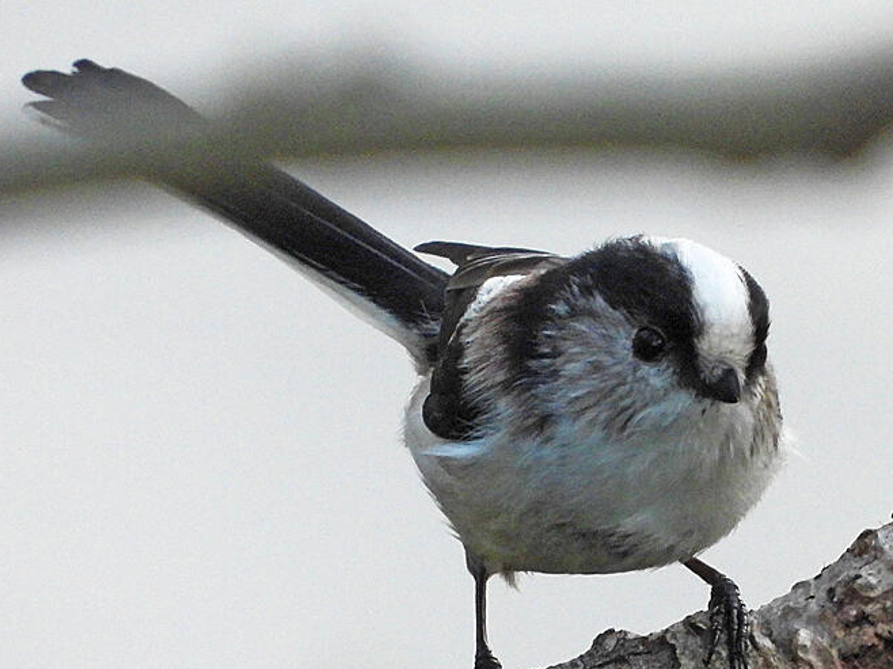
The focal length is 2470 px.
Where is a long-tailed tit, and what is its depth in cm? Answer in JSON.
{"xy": [524, 375], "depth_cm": 30.3}
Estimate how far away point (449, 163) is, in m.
0.142
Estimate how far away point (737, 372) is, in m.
0.285
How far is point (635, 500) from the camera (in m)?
0.293
